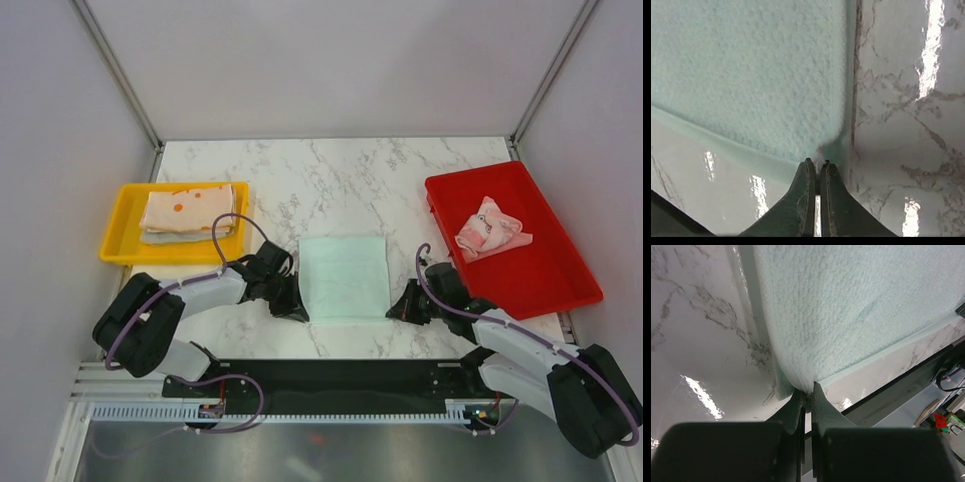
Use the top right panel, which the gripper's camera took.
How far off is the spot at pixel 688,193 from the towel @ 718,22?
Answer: My estimate is 14.6 centimetres.
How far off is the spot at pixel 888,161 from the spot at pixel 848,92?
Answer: My estimate is 3.1 centimetres.
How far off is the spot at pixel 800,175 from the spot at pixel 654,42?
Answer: My estimate is 14.4 centimetres.
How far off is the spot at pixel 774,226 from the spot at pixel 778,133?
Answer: My estimate is 9.2 centimetres.
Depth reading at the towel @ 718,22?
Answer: The camera is 17.4 centimetres from the towel @ 718,22.
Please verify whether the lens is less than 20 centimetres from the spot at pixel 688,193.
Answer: No.
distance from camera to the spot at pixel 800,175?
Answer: Close to 12.7 centimetres.
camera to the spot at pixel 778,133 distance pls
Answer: It's about 17.2 centimetres away.
